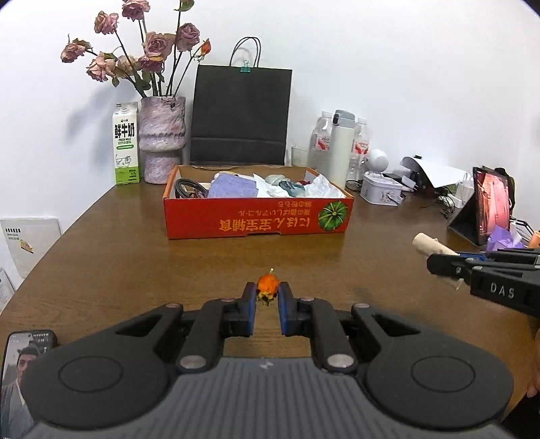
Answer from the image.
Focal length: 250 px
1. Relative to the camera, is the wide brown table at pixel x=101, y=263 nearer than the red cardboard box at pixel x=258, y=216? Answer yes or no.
yes
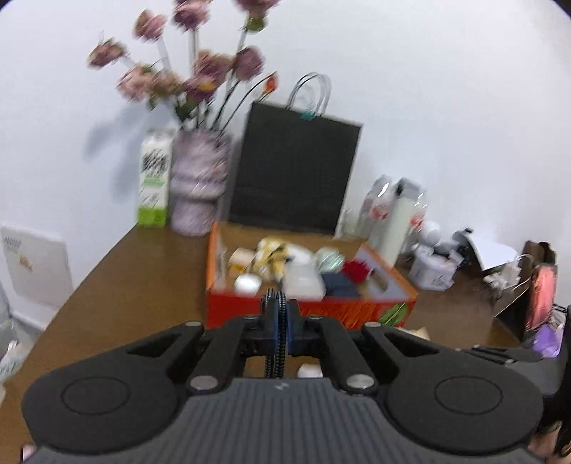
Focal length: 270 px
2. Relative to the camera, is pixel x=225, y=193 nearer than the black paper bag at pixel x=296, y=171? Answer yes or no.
no
